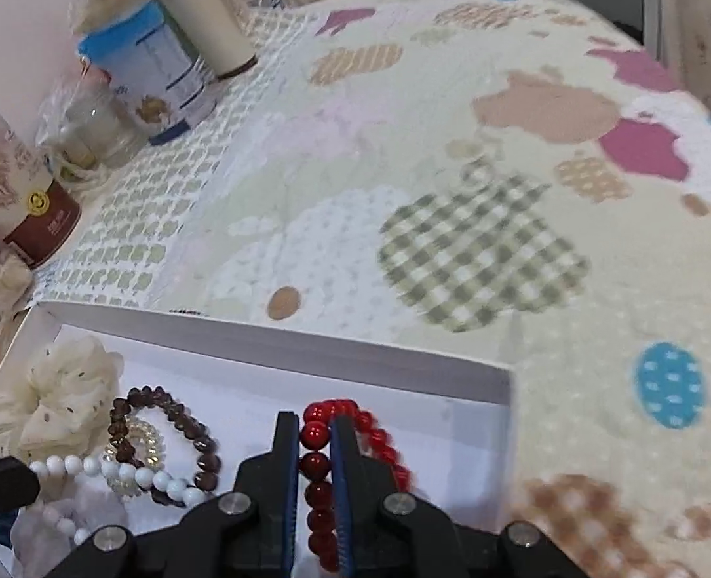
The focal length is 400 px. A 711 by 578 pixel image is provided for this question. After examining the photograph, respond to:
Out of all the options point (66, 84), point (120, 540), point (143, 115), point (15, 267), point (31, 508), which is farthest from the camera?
point (66, 84)

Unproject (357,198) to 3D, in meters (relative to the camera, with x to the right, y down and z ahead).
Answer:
(0.002, -0.058, 0.256)

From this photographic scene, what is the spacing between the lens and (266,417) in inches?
6.98

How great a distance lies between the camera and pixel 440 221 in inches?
8.88

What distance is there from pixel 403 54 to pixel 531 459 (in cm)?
40.8

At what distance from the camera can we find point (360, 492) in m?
0.084

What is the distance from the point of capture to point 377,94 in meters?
0.339

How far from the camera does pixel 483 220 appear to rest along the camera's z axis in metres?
0.218

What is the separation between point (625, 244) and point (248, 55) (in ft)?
1.724

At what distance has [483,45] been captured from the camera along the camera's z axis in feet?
1.197

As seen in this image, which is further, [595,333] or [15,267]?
[15,267]

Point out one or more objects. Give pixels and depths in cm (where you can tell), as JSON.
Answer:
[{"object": "blue tin", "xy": [156, 77], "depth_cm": 36.1}, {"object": "red bead bracelet", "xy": [316, 467]}, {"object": "clear spiral hair tie", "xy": [139, 451]}]

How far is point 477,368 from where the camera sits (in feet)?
0.456

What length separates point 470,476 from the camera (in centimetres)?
14.1

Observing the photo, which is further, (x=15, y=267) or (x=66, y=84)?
(x=66, y=84)

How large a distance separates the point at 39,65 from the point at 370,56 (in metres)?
0.535

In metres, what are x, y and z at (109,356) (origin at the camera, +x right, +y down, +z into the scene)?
(-0.152, 0.040, 0.212)

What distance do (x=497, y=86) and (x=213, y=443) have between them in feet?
1.122
